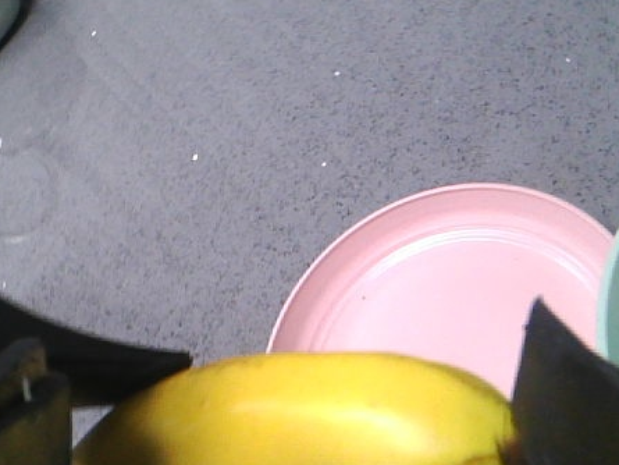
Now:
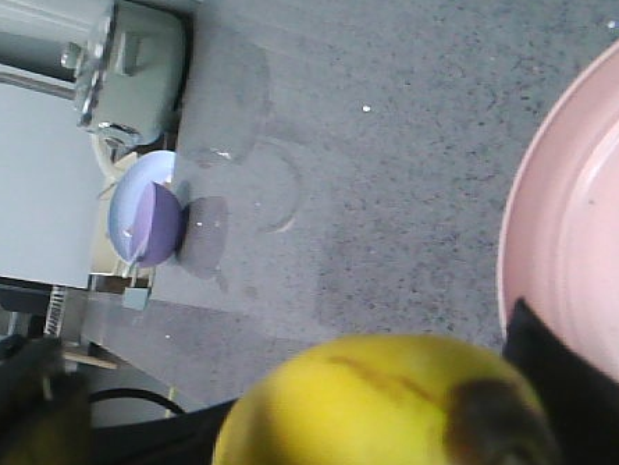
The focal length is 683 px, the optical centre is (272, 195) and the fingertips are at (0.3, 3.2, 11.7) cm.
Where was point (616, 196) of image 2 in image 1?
[383, 298]
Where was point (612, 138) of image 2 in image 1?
[395, 257]
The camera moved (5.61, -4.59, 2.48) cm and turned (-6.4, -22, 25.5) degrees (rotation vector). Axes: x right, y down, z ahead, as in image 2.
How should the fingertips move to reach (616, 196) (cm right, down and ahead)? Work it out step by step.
In image 1: (383, 298)
Lens distortion: small
Without the rotation = (383, 298) rotated by (6.4, 22, -25.5) degrees = (698, 102)
Shift in y = 102 - 196 = -94 px
Pixels from centre = 102 - 195 = -93 px
Depth = (focal length · move down - pixels from centre · move ahead) / shift = (683 · (-4.59) - (-93) · 2.48) / (-94) = (-3134.97 - (-230.64)) / (-94) = -2904.33 / (-94) = 30.9 cm
Right of the camera ≈ 15.4 cm
Down from the camera ≈ 0.1 cm
Offset = (right, down, depth) - fingertips = (15.4, 0.1, 30.9) - (0.3, 3.2, 11.7) = (15.1, -3.1, 19.2) cm
If I closed now, would that point be between the fingertips? no
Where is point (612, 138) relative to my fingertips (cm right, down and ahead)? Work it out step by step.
In image 1: (395, 257)
Lens distortion: small
Without the rotation = (395, 257) rotated by (6.4, 22, -25.5) degrees = (693, 53)
Shift in y = 53 - 138 = -85 px
Pixels from centre = 53 - 195 = -142 px
Depth = (focal length · move down - pixels from centre · move ahead) / shift = (683 · (-4.59) - (-142) · 2.48) / (-85) = (-3134.97 - (-352.16)) / (-85) = -2782.81 / (-85) = 32.7 cm
Right of the camera ≈ 16.1 cm
Down from the camera ≈ -2.7 cm
Offset = (right, down, depth) - fingertips = (16.1, -2.7, 32.7) - (0.3, 3.2, 11.7) = (15.8, -5.9, 21.0) cm
If I closed now, would that point be between the fingertips? no
